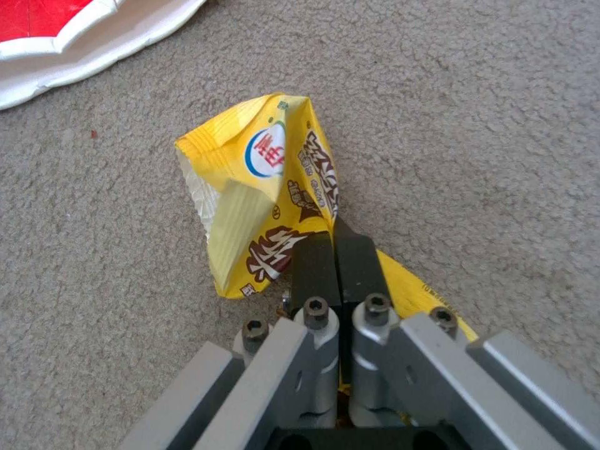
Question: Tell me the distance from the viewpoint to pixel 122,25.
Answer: About 150 mm.

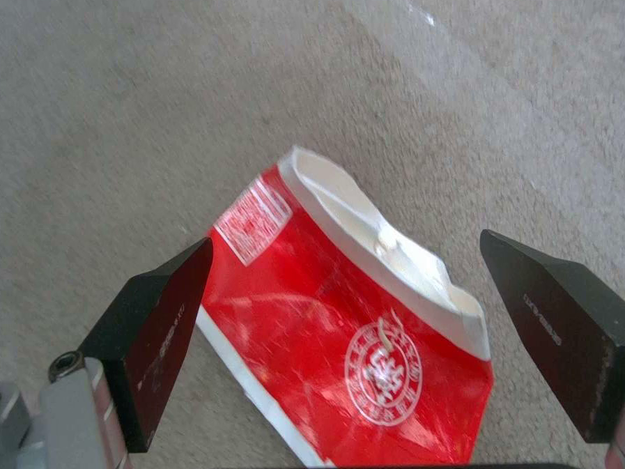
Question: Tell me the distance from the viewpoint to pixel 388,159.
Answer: About 224 mm.

